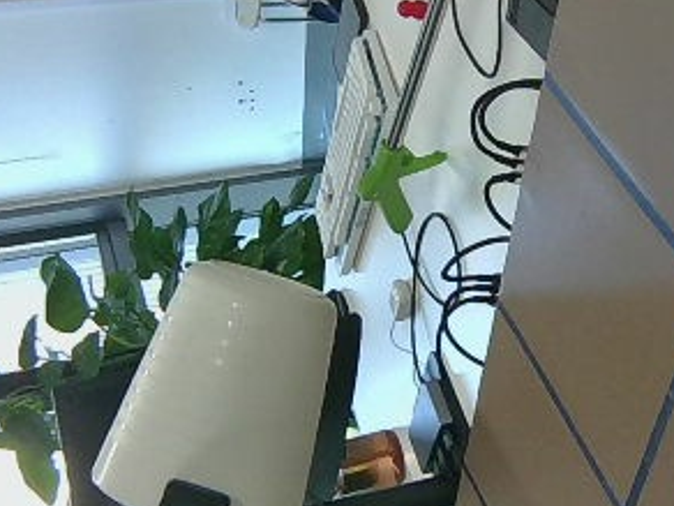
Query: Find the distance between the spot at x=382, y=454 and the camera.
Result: 1583 millimeters
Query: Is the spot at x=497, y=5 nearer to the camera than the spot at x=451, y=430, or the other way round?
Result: the spot at x=497, y=5
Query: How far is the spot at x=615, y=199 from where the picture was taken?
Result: 721 millimeters
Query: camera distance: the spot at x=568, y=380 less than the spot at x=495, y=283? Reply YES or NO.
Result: YES
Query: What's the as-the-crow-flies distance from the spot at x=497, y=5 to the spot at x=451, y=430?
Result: 544 millimeters
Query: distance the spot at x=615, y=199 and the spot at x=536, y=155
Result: 118 millimeters
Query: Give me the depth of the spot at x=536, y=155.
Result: 827 millimeters
